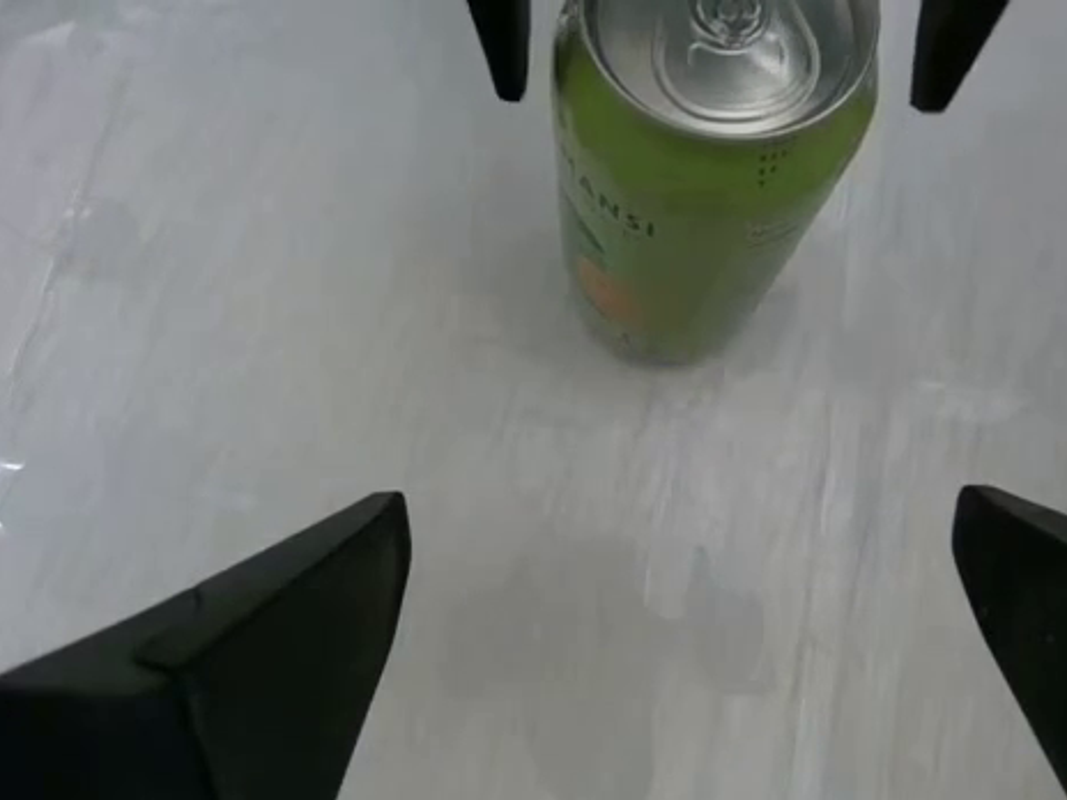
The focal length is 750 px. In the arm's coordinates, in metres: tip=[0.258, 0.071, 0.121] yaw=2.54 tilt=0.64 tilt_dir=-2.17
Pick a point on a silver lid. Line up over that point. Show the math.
Silver lid: pixel (734, 67)
Going straight down, the gripper lands at: (648, 589)
Gap right in the image ≈ 0.011 m
Gap up in the image ≈ 0.085 m
Image right, in the arm's axes = (cos(yaw), sin(yaw)) = (cos(2.54), sin(2.54)) = (-0.824, 0.566)
Image up, in the arm's axes = (-sin(yaw), cos(yaw)) = (-0.566, -0.824)
Move = gap right × image right + gap up × image up = 0.011 × (-0.824, 0.566) + 0.085 × (-0.566, -0.824) = (-0.057, -0.064) m
Target = tip + move = (0.258, 0.071) + (-0.057, -0.064) = (0.201, 0.007) m
Distance to move = √((-0.057)² + (-0.064)²) = 0.086 m
Lined up before moving (within 0.02 m)? 0.086 ≥ 0.02, so no
